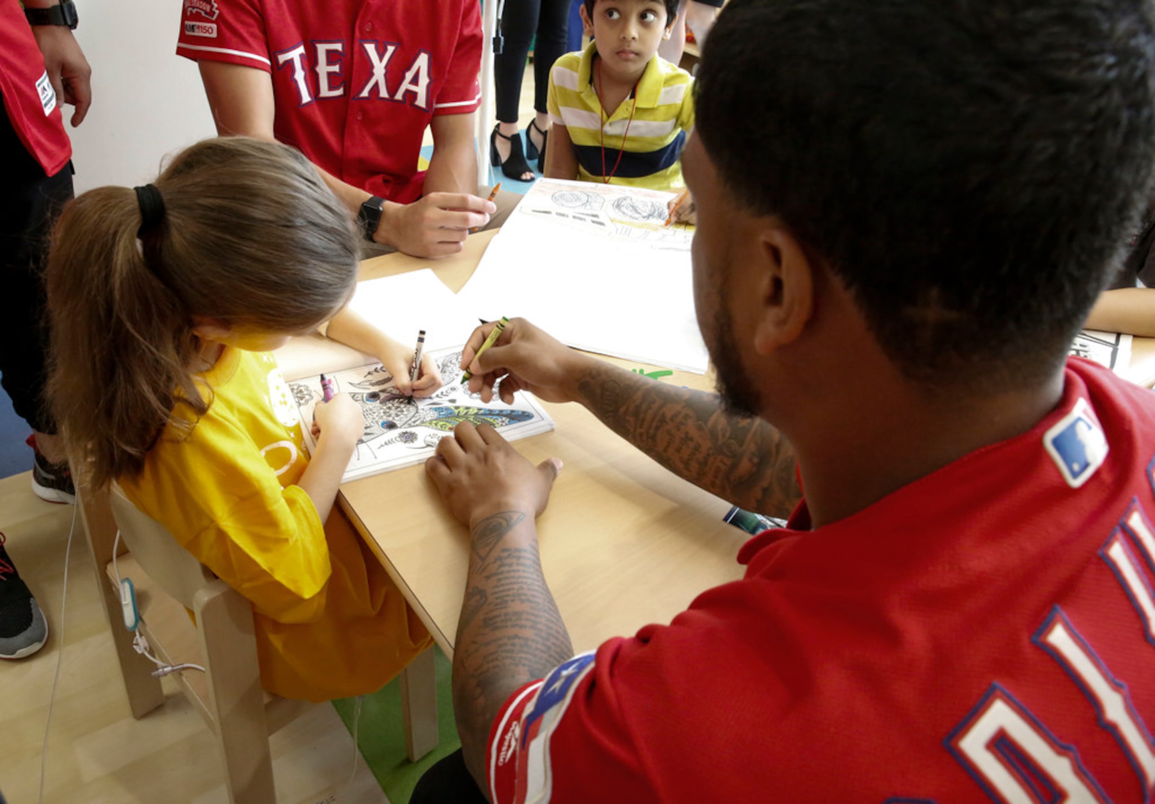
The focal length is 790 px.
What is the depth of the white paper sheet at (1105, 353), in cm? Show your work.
Opposite edges: (1075, 337), (1130, 361)
Real size ≈ 8.9 cm
Apparent size = √((1130 − 1075)² + (361 − 337)²) = 60 px
Distance from the camera = focal length × real size / apparent size = 790 × 8.9 / 60 = 117.2 cm
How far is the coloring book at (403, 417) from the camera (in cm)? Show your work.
Opposite edges: (308, 451), (533, 396)
Real size ≈ 29.9 cm
Apparent size = √((533 − 308)² + (451 − 396)²) = 232 px
Distance from the camera = focal length × real size / apparent size = 790 × 29.9 / 232 = 101.8 cm
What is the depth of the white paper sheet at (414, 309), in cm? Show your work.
Opposite edges: (366, 280), (462, 346)
Real size ≈ 18.2 cm
Apparent size = √((462 − 366)² + (346 − 280)²) = 116 px
Distance from the camera = focal length × real size / apparent size = 790 × 18.2 / 116 = 123.9 cm
